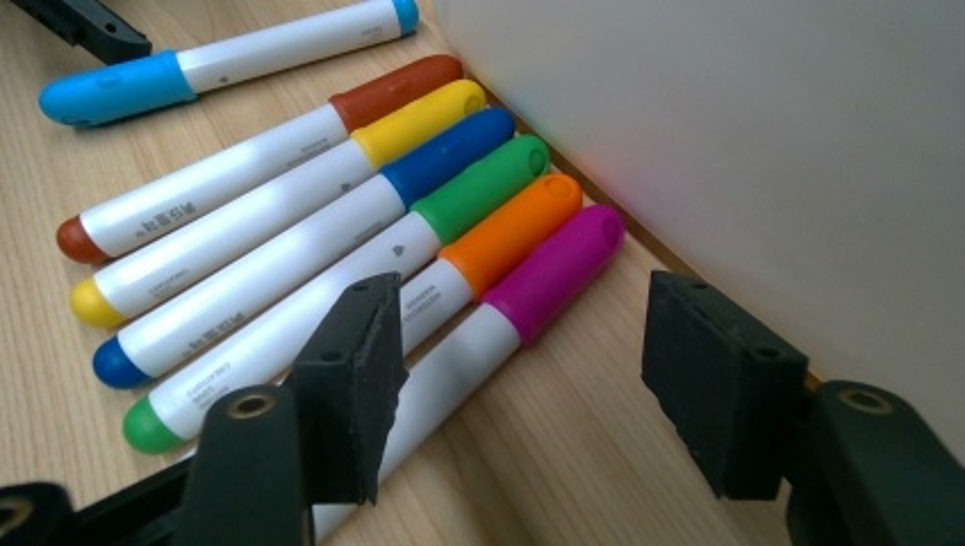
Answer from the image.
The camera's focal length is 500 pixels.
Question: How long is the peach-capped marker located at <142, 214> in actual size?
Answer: Roughly 134 mm.

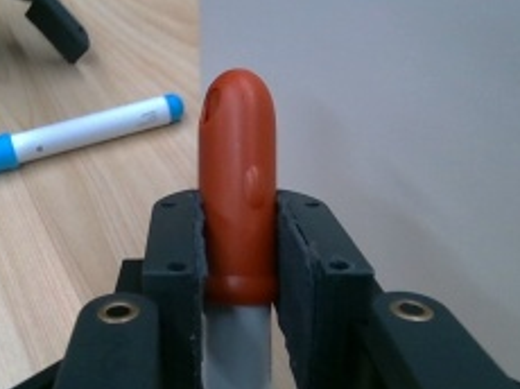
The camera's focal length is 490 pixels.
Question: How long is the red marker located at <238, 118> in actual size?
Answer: Roughly 48 mm.

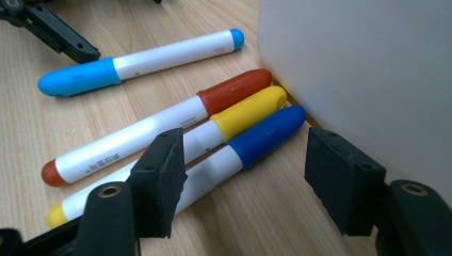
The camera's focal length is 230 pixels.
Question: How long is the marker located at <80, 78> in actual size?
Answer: Roughly 133 mm.

